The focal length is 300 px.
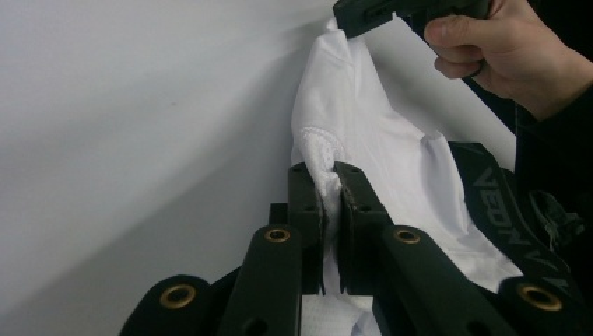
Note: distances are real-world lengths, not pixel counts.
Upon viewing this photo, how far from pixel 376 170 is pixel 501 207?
0.097 m

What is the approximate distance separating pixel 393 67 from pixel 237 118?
218 mm

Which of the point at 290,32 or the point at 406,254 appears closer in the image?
the point at 406,254

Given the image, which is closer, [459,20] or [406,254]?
[406,254]

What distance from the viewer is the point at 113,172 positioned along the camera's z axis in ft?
0.406

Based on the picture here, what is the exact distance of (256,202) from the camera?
153 mm

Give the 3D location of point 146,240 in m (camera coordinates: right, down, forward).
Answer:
(-0.059, 0.028, 0.118)

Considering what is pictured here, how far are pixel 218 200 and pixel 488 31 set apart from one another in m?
0.226

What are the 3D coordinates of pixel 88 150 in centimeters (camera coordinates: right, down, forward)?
(-8.5, -0.7, 12.3)

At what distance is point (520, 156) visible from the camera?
0.386 metres

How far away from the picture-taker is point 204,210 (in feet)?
0.448

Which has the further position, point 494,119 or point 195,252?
point 494,119

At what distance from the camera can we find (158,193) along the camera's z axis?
129 millimetres

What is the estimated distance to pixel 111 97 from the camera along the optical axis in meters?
0.139

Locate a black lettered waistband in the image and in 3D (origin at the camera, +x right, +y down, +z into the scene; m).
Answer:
(495,198), at (0.142, 0.021, 0.216)

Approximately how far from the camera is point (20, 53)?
0.127 m

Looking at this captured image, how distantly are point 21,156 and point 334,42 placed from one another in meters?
0.179

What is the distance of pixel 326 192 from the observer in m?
0.095
